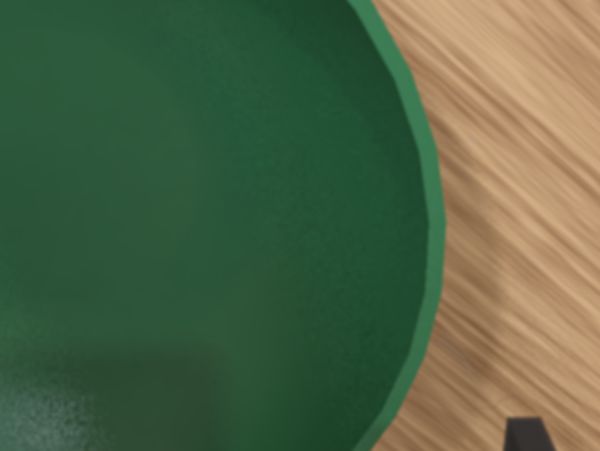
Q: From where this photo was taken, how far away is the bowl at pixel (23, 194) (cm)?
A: 21.8 centimeters, roughly.
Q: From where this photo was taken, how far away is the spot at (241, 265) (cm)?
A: 22.2 centimeters, roughly.
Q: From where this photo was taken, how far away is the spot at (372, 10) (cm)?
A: 16.1 centimeters, roughly.
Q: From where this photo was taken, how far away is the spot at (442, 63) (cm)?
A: 21.0 centimeters, roughly.
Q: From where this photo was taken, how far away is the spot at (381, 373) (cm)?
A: 19.6 centimeters, roughly.
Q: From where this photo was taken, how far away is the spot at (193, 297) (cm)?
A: 22.8 centimeters, roughly.
